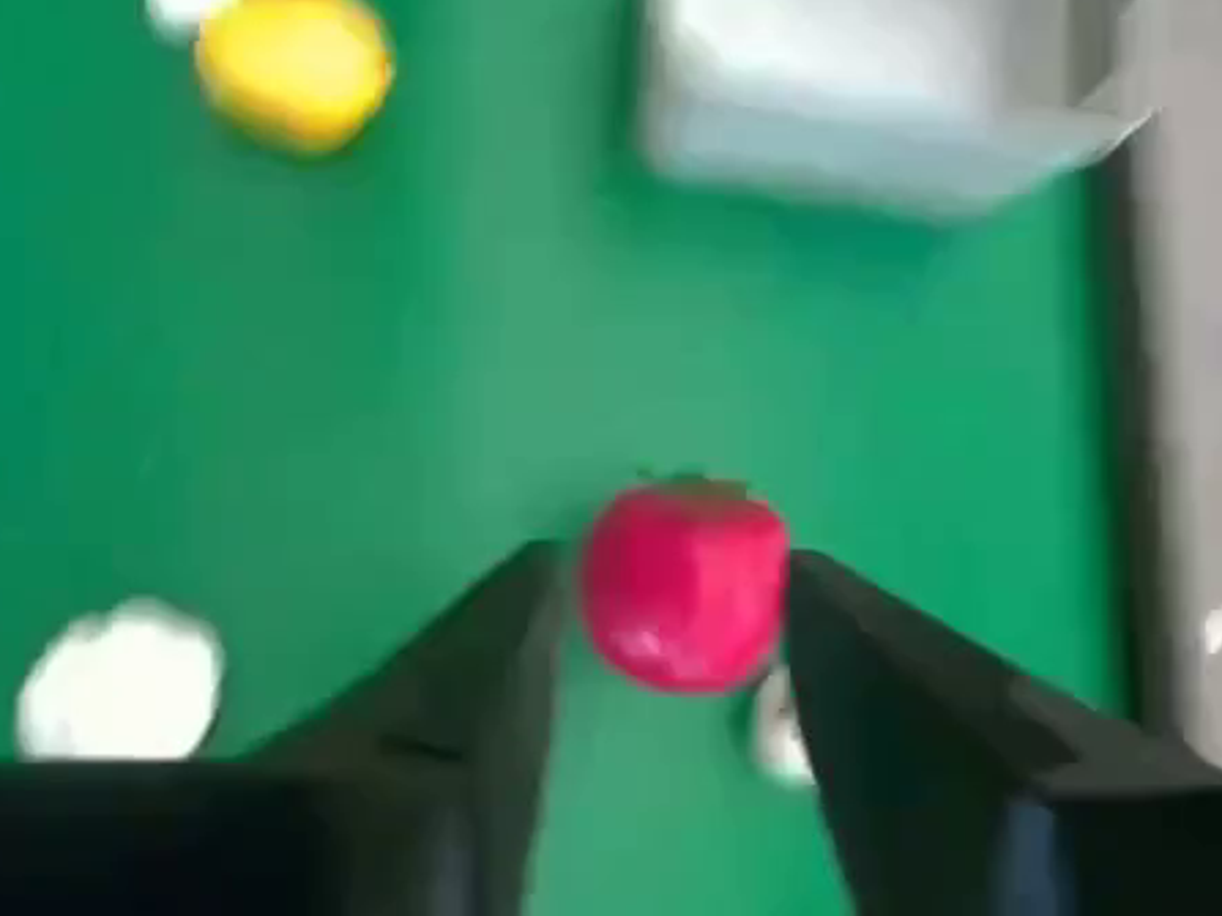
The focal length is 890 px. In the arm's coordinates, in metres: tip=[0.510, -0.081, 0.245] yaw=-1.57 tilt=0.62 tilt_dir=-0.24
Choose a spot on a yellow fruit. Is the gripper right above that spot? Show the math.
Yellow fruit: at (293, 53)
Spot straight below the gripper: (513, 626)
Offset right in the picture ≈ -0.090 m
Offset up in the picture ≈ 0.202 m
Picture right, in the arm's axes = (cos(yaw), sin(yaw)) = (cos(-1.57), sin(-1.57)) = (0.001, -1.000)
Picture up, in the arm's axes = (-sin(yaw), cos(yaw)) = (1.000, 0.001)
Move = offset right × picture right + offset up × picture up = -0.090 × (0.001, -1.000) + 0.202 × (1.000, 0.001) = (0.202, 0.090) m
New position = tip + move = (0.510, -0.081) + (0.202, 0.090) = (0.712, 0.009) m
Distance to move = √(0.202² + 0.090²) = 0.221 m
Lined up (within 0.02 m)? 0.221 ≥ 0.02, so no
